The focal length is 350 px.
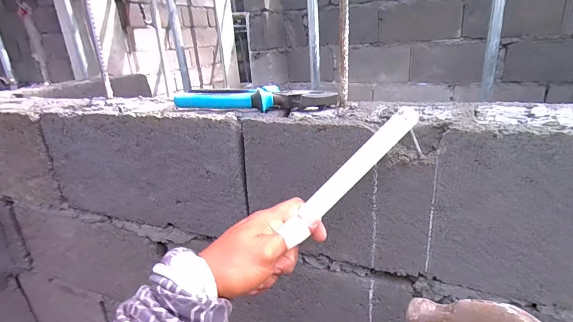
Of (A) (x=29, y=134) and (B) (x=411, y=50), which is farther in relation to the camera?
(B) (x=411, y=50)

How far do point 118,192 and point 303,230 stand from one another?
0.411 m

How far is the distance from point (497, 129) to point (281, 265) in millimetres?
247

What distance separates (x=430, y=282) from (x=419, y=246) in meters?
0.051

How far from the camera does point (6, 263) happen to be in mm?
853

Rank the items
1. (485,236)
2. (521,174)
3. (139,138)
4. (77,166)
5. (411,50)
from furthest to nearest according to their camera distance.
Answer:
(411,50)
(77,166)
(139,138)
(485,236)
(521,174)

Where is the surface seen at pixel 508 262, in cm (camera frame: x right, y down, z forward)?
(23.7, 10.9, 36.7)

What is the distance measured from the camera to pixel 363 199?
416 millimetres

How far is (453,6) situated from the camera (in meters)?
1.739

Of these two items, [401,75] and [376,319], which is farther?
[401,75]

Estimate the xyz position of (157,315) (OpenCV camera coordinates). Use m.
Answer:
(-0.101, 0.122, 0.278)

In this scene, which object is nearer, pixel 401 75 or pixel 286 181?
pixel 286 181

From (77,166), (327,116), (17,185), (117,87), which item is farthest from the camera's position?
(117,87)

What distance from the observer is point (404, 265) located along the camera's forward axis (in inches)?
16.61

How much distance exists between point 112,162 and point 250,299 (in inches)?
12.54

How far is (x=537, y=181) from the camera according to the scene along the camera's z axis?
1.088 feet

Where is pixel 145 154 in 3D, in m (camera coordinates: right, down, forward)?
(-0.217, -0.010, 0.553)

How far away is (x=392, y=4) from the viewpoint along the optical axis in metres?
1.870

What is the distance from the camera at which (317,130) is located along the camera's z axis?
1.353 ft

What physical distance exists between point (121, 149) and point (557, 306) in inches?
24.06

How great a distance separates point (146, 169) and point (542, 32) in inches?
71.54

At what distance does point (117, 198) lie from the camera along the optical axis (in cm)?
62.5

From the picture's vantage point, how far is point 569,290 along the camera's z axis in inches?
13.84
